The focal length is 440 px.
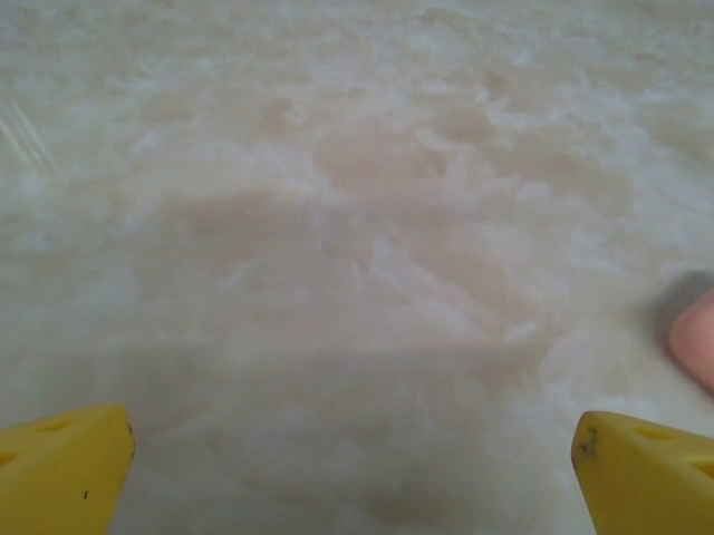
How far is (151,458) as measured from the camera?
139 mm

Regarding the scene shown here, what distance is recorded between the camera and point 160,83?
0.881 ft

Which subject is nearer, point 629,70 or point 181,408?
point 181,408

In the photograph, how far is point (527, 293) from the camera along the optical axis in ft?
0.609

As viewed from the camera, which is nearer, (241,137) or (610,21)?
(241,137)

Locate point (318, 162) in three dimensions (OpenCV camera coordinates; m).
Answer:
(-0.016, -0.057, 0.230)

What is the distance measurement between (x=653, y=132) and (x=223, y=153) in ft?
0.833

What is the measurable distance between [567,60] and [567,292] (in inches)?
8.34

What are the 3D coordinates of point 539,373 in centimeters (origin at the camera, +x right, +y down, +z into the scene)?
(7.1, 3.9, 16.4)

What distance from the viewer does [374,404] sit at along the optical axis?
15.4 centimetres

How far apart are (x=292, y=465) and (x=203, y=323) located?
0.064 meters

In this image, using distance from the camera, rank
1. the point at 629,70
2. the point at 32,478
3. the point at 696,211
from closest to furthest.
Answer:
the point at 32,478
the point at 696,211
the point at 629,70

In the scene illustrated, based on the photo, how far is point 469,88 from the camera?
28.1 cm

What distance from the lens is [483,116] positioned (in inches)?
10.38

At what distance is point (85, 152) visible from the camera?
0.227 meters

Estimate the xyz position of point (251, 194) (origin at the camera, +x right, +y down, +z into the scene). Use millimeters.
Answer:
(-48, -37, 214)

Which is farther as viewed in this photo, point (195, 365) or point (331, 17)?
point (331, 17)

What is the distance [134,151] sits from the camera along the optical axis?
229 mm

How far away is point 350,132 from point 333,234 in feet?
0.255

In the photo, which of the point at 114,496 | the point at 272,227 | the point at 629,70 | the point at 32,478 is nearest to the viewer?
the point at 32,478

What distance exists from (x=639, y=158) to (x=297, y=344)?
221 mm

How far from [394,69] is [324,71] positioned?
1.86 inches

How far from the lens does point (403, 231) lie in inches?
8.03
